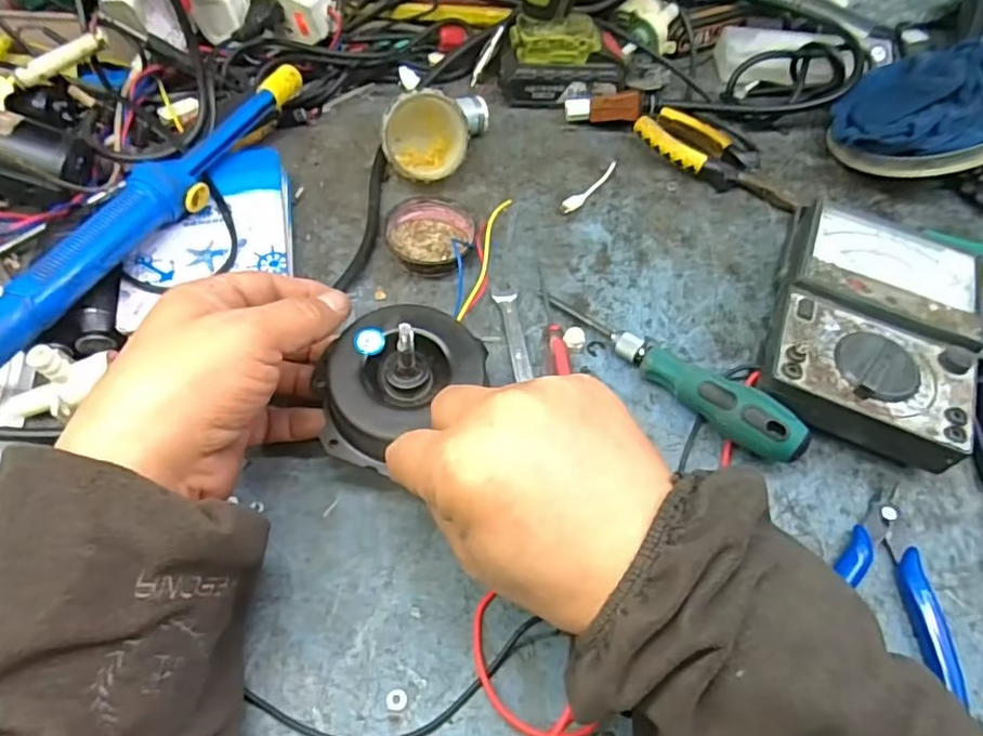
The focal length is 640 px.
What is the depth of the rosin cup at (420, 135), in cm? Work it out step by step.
Opposite edges: (425, 89), (425, 183)
Physical size across the view ≈ 6.8 cm
Size in pixels = 183 − 89 = 94 px
Depth = focal length × physical size ÷ size in pixels = 640 × 6.8 ÷ 94 = 46.3 cm
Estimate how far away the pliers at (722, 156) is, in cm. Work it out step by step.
Opposite edges: (641, 115), (799, 208)
Physical size across the view ≈ 14.5 cm
Size in pixels = √((799 − 641)² + (208 − 115)²) = 183 px
Depth = focal length × physical size ÷ size in pixels = 640 × 14.5 ÷ 183 = 50.7 cm
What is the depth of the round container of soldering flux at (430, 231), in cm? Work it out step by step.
Opposite edges: (384, 236), (476, 236)
Physical size across the view ≈ 6.3 cm
Size in pixels = 476 − 384 = 92 px
Depth = focal length × physical size ÷ size in pixels = 640 × 6.3 ÷ 92 = 43.8 cm
